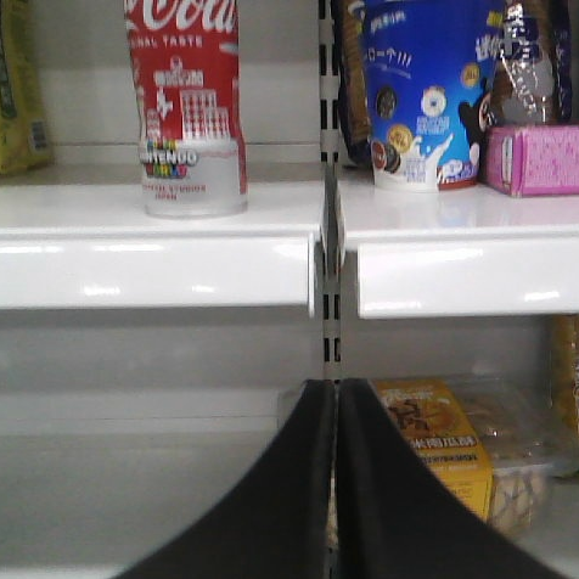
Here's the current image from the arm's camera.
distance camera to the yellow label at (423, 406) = 52.8 cm
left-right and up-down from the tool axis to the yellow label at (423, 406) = 8.1 cm to the right, 23.1 cm down
